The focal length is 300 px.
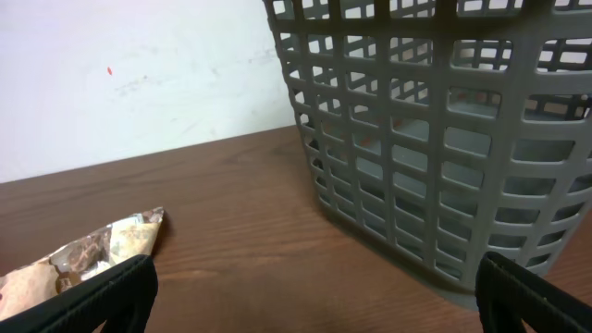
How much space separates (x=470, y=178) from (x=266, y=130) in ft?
1.443

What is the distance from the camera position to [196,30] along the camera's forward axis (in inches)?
20.31

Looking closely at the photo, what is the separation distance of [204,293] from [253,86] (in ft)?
1.308

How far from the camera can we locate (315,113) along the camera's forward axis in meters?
0.253

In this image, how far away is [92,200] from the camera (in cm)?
48.0

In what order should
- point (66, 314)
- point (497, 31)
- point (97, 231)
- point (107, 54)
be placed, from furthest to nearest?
point (107, 54), point (97, 231), point (497, 31), point (66, 314)

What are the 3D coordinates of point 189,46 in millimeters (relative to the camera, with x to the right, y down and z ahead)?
(-192, -212, 526)

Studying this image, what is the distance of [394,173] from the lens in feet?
0.748

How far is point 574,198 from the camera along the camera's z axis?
0.161m

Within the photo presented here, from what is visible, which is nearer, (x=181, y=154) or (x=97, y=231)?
(x=97, y=231)

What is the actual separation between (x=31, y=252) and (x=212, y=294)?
0.279m

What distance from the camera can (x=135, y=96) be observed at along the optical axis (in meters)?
0.550

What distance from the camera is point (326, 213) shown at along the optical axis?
1.220 feet

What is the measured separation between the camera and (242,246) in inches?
13.52

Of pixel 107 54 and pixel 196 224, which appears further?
pixel 107 54

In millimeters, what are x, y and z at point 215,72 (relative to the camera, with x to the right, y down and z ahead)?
(-154, -175, 554)

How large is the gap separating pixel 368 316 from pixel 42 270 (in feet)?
1.042

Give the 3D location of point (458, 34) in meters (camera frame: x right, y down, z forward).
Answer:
(0.072, -0.060, 0.134)

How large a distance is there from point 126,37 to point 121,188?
255 mm

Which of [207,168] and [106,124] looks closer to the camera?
[207,168]

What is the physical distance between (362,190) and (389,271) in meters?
0.087

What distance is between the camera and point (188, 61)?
1.761 feet

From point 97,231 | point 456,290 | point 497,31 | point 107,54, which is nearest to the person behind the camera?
point 497,31
